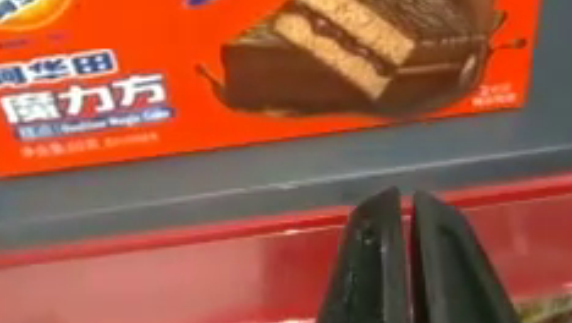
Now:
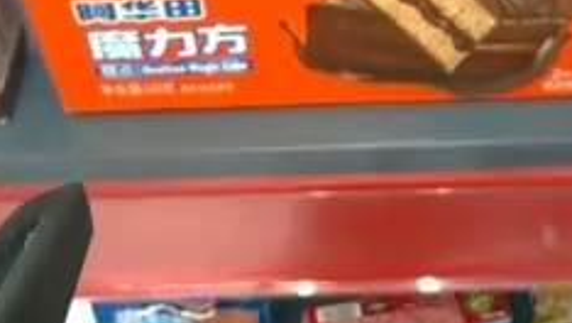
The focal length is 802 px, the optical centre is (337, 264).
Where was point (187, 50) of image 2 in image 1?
[104, 104]
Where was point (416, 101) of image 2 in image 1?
[347, 130]
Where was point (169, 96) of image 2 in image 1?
[95, 151]
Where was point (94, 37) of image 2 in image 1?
[6, 102]
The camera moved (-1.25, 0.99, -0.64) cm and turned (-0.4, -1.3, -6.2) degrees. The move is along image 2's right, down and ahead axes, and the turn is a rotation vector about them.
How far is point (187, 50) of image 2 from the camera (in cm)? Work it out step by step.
Match in image 1: (104, 104)
Lens distortion: small
Corrected for the turn = (104, 104) rotated by (0.4, 1.3, 6.2) degrees = (142, 76)
Shift in x = 142 - 187 = -45 px
Pixels from centre = 142 - 337 = -195 px
Depth = (focal length · move right - pixels from centre · move ahead) / shift = (802 · (-1.25) - (-195) · (-0.64)) / (-45) = (-1002.5 - 124.8) / (-45) = -1127.3 / (-45) = 25.1 cm
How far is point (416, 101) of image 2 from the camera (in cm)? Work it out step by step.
Match in image 1: (347, 130)
Lens distortion: small
Corrected for the turn = (347, 130) rotated by (0.4, 1.3, 6.2) degrees = (380, 127)
Shift in x = 380 - 416 = -36 px
Pixels from centre = 380 - 337 = 43 px
Depth = (focal length · move right - pixels from centre · move ahead) / shift = (802 · (-1.25) - 43 · (-0.64)) / (-36) = (-1002.5 - (-27.52)) / (-36) = -974.98 / (-36) = 27.1 cm
